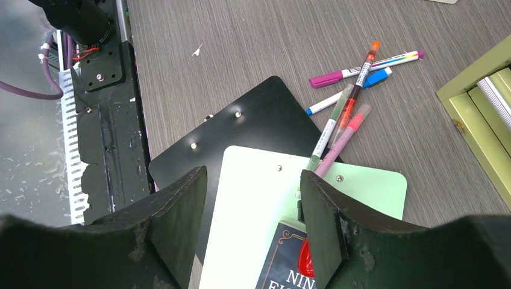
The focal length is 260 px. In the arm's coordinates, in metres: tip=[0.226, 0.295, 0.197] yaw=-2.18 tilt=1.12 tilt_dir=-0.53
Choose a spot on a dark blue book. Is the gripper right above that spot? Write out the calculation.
Dark blue book: pixel (281, 277)
Going straight down, the gripper lands at: (277, 191)
Offset right in the picture ≈ 0.004 m
Offset up in the picture ≈ -0.095 m
Picture right, in the arm's axes = (cos(yaw), sin(yaw)) = (cos(-2.18), sin(-2.18)) = (-0.572, -0.820)
Picture up, in the arm's axes = (-sin(yaw), cos(yaw)) = (0.820, -0.572)
Move = offset right × picture right + offset up × picture up = 0.004 × (-0.572, -0.820) + (-0.095) × (0.820, -0.572) = (-0.080, 0.051) m
Goal = tip + move = (0.226, 0.295) + (-0.080, 0.051) = (0.146, 0.346) m
Distance to move = √((-0.080)² + 0.051²) = 0.095 m
Lined up (within 0.02 m)? 0.095 ≥ 0.02, so no
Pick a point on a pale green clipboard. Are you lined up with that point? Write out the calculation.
Pale green clipboard: pixel (260, 173)
Going straight down, the gripper lands at: (277, 191)
Offset right in the picture ≈ -0.021 m
Offset up in the picture ≈ 0.023 m
Picture right, in the arm's axes = (cos(yaw), sin(yaw)) = (cos(-2.18), sin(-2.18)) = (-0.572, -0.820)
Picture up, in the arm's axes = (-sin(yaw), cos(yaw)) = (0.820, -0.572)
Move = offset right × picture right + offset up × picture up = -0.021 × (-0.572, -0.820) + 0.023 × (0.820, -0.572) = (0.031, 0.004) m
Goal = tip + move = (0.226, 0.295) + (0.031, 0.004) = (0.257, 0.299) m
Distance to move = √(0.031² + 0.004²) = 0.031 m
Lined up (within 0.02 m)? 0.031 ≥ 0.02, so no
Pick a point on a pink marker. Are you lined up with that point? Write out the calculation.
Pink marker: pixel (363, 111)
Going straight down, the gripper lands at: (277, 191)
Offset right in the picture ≈ 0.105 m
Offset up in the picture ≈ 0.095 m
Picture right, in the arm's axes = (cos(yaw), sin(yaw)) = (cos(-2.18), sin(-2.18)) = (-0.572, -0.820)
Picture up, in the arm's axes = (-sin(yaw), cos(yaw)) = (0.820, -0.572)
Move = offset right × picture right + offset up × picture up = 0.105 × (-0.572, -0.820) + 0.095 × (0.820, -0.572) = (0.018, -0.140) m
Goal = tip + move = (0.226, 0.295) + (0.018, -0.140) = (0.244, 0.155) m
Distance to move = √(0.018² + (-0.140)²) = 0.141 m
Lined up (within 0.02 m)? 0.141 ≥ 0.02, so no
